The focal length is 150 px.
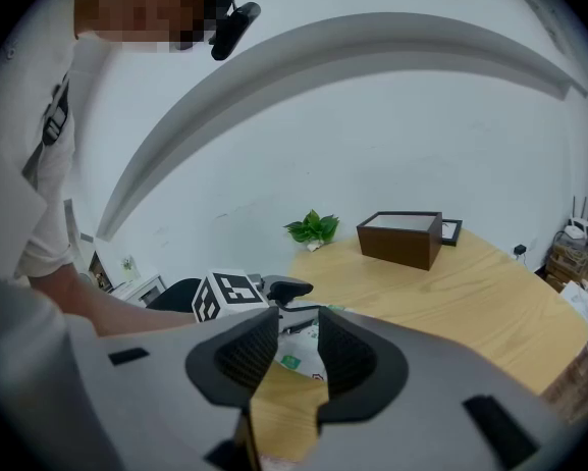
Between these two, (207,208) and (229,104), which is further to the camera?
(207,208)

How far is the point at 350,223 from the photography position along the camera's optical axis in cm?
59.6

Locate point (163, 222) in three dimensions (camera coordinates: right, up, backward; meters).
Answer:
(-0.881, 0.082, -0.864)

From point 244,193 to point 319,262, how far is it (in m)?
0.440

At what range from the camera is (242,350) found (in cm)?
6.4

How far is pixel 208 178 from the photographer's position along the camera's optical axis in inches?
26.42

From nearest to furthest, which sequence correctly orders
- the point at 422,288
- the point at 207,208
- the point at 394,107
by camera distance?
the point at 422,288 < the point at 394,107 < the point at 207,208

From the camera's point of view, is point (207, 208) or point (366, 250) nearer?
point (366, 250)

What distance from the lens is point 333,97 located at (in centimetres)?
43.8

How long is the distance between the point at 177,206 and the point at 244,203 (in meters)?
0.471

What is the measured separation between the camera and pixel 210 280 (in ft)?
0.527

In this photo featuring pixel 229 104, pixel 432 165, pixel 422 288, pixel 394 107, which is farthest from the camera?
pixel 229 104

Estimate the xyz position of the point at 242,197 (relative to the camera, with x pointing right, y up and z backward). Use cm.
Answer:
(-23.5, 17.2, -66.5)

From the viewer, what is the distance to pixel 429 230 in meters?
0.263

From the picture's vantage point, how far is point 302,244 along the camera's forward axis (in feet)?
2.180

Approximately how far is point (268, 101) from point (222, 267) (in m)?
0.865

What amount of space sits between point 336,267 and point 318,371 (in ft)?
1.019

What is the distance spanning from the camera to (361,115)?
443 mm

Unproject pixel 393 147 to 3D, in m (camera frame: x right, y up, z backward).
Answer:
(0.365, 0.323, -0.455)

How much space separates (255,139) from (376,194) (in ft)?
1.740

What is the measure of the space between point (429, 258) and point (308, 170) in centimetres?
48.5

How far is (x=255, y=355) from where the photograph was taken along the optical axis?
0.073 meters
